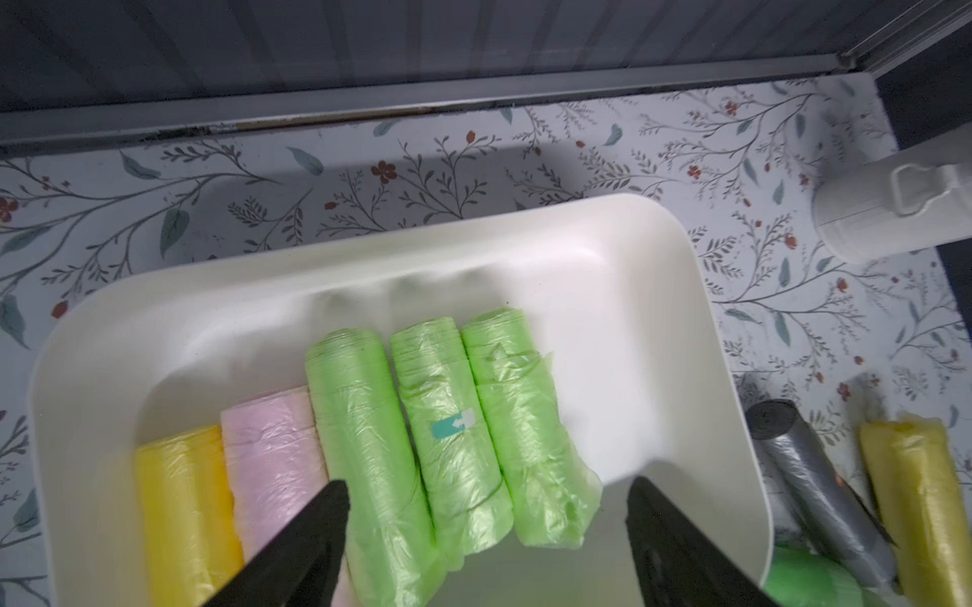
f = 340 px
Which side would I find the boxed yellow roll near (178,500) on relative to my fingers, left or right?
left
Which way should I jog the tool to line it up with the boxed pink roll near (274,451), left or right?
left
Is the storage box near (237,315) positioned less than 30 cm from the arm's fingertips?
yes
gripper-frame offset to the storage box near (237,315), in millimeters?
left 164; down 20; forward 135
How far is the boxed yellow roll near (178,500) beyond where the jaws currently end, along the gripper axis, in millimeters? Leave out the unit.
52
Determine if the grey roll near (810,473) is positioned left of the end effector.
no
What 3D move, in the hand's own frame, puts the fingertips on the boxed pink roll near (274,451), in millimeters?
left 115; down 64; forward 69
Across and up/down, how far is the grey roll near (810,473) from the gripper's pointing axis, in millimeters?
right 262; down 150
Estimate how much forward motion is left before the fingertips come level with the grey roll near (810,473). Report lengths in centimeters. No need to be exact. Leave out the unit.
12
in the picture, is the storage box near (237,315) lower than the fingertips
no
